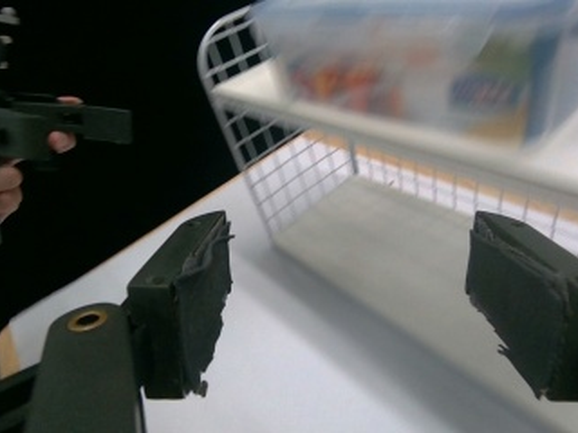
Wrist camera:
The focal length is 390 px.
**Question:** Which one's further back, the surface at (194, 101) or the surface at (382, 244)?
**Answer:** the surface at (194, 101)

**Question:** Which one is deeper in the image, the surface at (111, 298) or the surface at (335, 105)?
**Answer:** the surface at (111, 298)

**Question:** What's the z-distance of the surface at (360, 235) from the camera?
**Answer:** 44.4cm

**Question:** Looking at this photo, what's the depth of the surface at (454, 47)?
**Answer:** 19.0cm

**Question:** i need the depth for the surface at (463, 154)
**Answer:** 20.8cm

**Question:** How far would I have to move to get from the surface at (382, 244) to the surface at (360, 235) in a straight line?
**Answer:** 3.0cm

